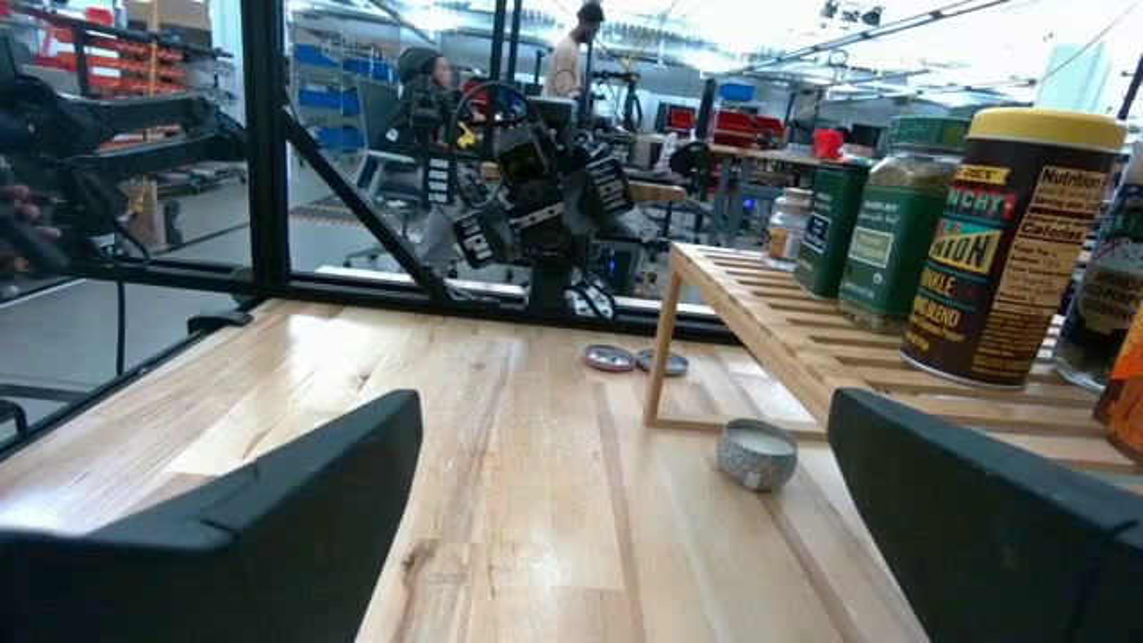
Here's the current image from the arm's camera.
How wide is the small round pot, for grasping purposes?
around 2.4 in

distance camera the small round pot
around 17.5 in

